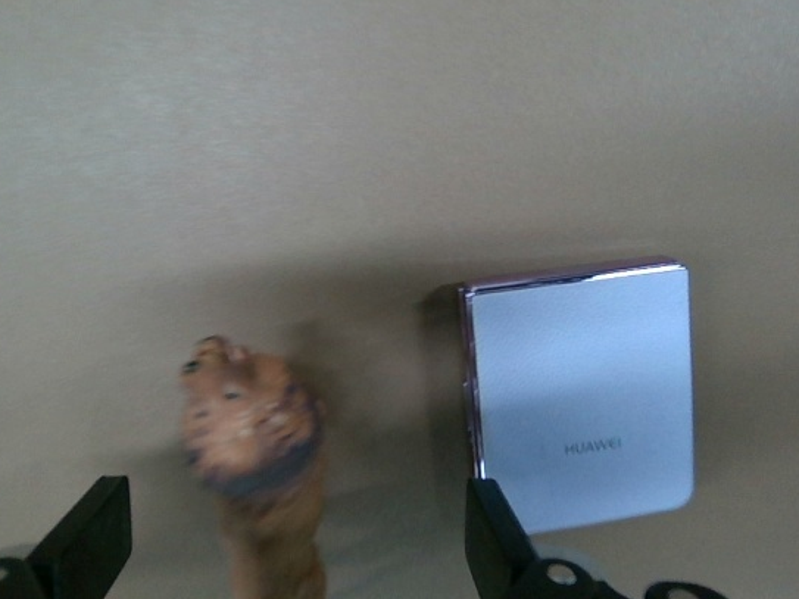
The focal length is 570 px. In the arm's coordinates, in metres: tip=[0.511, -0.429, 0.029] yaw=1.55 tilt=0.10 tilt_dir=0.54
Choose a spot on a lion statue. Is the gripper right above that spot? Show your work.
Lion statue: pixel (255, 462)
Where the gripper would land: (299, 491)
Gap right in the picture ≈ -0.009 m
Gap up in the picture ≈ 0.026 m
Picture right, in the arm's axes = (cos(yaw), sin(yaw)) = (cos(1.55), sin(1.55)) = (0.021, 1.000)
Picture up, in the arm's axes = (-sin(yaw), cos(yaw)) = (-1.000, 0.021)
Move = gap right · picture right + gap up · picture up = -0.009 · (0.021, 1.000) + 0.026 · (-1.000, 0.021) = (-0.026, -0.008) m
Target = tip + move = (0.511, -0.429) + (-0.026, -0.008) = (0.485, -0.437) m
Length of the move = √((-0.026)² + (-0.008)²) = 0.027 m
Lined up (within 0.02 m)? 0.027 ≥ 0.02, so no
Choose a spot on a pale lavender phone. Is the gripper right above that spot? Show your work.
Pale lavender phone: pixel (581, 395)
Where the gripper would land: (299, 491)
Gap right in the picture ≈ 0.093 m
Gap up in the picture ≈ 0.018 m
Picture right, in the arm's axes = (cos(yaw), sin(yaw)) = (cos(1.55), sin(1.55)) = (0.021, 1.000)
Picture up, in the arm's axes = (-sin(yaw), cos(yaw)) = (-1.000, 0.021)
Move = gap right · picture right + gap up · picture up = 0.093 · (0.021, 1.000) + 0.018 · (-1.000, 0.021) = (-0.016, 0.093) m
Target = tip + move = (0.511, -0.429) + (-0.016, 0.093) = (0.495, -0.336) m
Length of the move = √((-0.016)² + 0.093²) = 0.094 m
Lined up (within 0.02 m)? 0.094 ≥ 0.02, so no
